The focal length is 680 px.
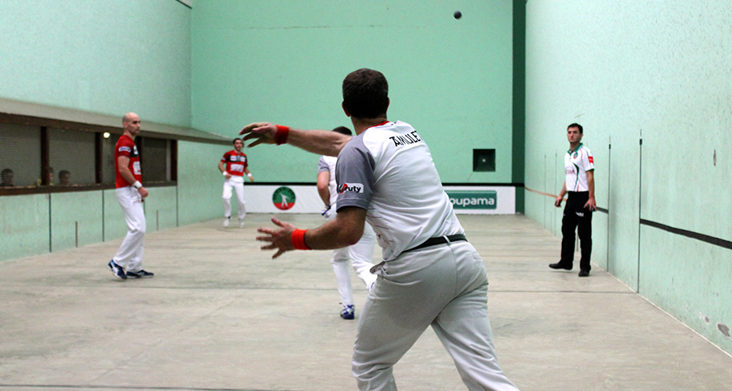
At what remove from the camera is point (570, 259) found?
7922 millimetres

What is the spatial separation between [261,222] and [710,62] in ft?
38.4

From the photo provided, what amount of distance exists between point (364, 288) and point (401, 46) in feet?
39.3

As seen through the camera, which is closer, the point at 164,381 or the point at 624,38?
the point at 164,381

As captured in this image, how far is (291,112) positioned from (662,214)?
1353 centimetres

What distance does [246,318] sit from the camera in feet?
17.9

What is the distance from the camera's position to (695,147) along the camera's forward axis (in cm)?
505

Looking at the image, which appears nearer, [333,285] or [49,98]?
[333,285]

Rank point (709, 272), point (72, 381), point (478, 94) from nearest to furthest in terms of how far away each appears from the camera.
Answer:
point (72, 381) < point (709, 272) < point (478, 94)

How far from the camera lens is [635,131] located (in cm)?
678

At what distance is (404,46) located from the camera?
1803 centimetres

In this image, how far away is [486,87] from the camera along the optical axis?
18.0 m

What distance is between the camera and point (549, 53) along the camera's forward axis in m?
13.3

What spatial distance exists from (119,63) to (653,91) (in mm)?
10663

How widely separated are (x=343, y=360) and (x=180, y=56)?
14672 mm

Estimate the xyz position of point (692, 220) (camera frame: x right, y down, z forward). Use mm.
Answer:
(2450, 186, 5071)

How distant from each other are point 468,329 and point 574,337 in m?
2.69

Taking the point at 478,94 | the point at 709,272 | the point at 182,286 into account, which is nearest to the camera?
the point at 709,272

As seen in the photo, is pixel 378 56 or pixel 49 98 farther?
pixel 378 56

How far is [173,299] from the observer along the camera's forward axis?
622 cm

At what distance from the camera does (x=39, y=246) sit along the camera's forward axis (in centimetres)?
944

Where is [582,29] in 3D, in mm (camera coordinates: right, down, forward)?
(3142, -2409, 9828)

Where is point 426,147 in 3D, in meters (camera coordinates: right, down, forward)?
(0.24, -0.19, 2.65)
